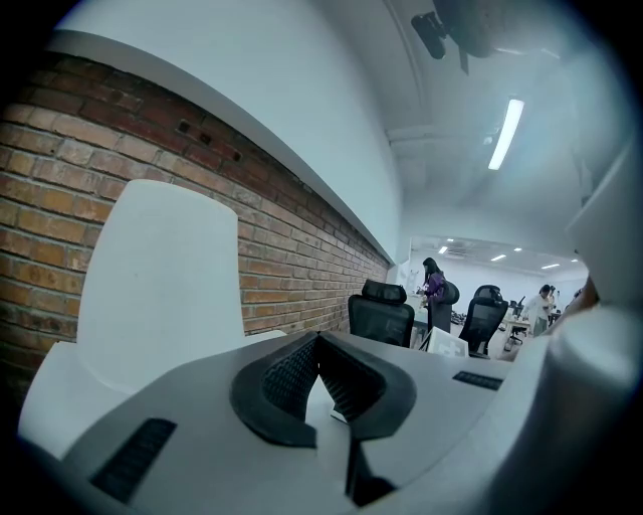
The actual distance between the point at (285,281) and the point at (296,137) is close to 58cm.
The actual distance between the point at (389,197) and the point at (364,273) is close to 97cm.
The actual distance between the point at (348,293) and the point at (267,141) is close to 121cm.
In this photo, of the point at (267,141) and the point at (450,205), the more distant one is the point at (450,205).
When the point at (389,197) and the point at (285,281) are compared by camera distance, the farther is the point at (389,197).
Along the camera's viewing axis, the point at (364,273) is 162cm out.
